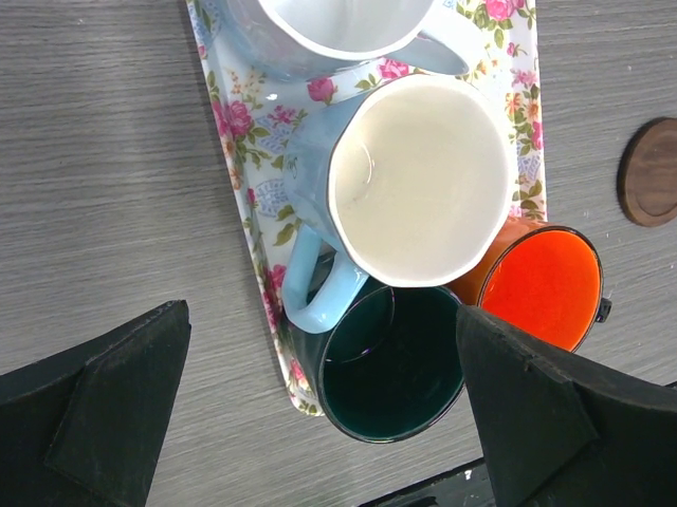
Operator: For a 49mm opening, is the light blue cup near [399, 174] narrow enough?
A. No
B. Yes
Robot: A
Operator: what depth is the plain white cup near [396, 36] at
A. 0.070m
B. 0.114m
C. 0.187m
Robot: C
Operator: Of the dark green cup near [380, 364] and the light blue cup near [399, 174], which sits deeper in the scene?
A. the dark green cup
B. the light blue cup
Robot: A
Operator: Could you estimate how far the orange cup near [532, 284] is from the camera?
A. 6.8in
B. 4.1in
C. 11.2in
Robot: C
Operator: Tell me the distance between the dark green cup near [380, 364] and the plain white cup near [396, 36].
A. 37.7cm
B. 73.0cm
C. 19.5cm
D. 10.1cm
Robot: C
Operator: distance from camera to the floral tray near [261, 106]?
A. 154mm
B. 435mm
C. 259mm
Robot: C
